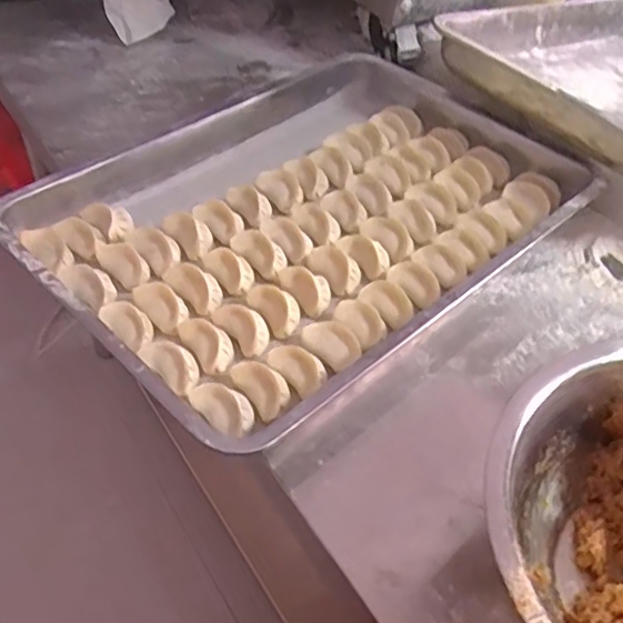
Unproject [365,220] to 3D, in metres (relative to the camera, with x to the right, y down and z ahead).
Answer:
(0.050, -0.084, 0.631)

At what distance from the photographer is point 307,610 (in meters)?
1.134

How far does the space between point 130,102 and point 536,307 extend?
0.514m

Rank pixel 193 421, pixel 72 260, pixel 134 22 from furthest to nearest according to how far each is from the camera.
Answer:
1. pixel 134 22
2. pixel 72 260
3. pixel 193 421

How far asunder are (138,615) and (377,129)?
1.057 m

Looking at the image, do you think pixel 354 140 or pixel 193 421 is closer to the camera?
pixel 193 421

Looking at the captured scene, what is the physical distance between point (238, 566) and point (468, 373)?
81.5 cm

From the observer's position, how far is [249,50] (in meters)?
0.908

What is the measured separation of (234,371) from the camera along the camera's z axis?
48.8cm

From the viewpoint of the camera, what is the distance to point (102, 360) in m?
1.233

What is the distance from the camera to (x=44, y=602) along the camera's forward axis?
4.333 ft

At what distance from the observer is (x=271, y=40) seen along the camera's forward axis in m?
0.945

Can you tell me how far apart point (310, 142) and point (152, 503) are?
2.649 ft

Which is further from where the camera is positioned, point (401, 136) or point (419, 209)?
point (401, 136)

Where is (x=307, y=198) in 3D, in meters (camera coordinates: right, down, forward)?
(-0.005, -0.110, 0.658)

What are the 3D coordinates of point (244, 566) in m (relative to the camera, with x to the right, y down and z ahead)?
(-0.123, 0.470, 1.175)

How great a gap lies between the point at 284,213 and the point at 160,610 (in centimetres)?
95.7

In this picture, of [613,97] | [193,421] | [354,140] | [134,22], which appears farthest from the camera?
[134,22]

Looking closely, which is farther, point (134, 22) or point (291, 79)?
point (134, 22)

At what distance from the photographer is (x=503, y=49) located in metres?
0.839

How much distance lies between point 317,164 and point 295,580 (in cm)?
77.2

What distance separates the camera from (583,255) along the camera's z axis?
647mm

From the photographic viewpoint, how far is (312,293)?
0.551 m
